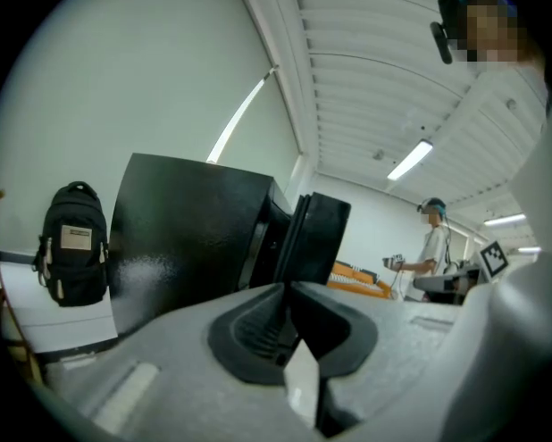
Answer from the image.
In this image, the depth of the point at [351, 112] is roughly 1.50 m.
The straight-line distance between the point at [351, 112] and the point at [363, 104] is 0.23 m.
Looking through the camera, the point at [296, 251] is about 0.11 m away.
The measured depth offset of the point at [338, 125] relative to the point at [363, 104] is 0.59 m.
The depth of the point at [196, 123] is 0.71 m.
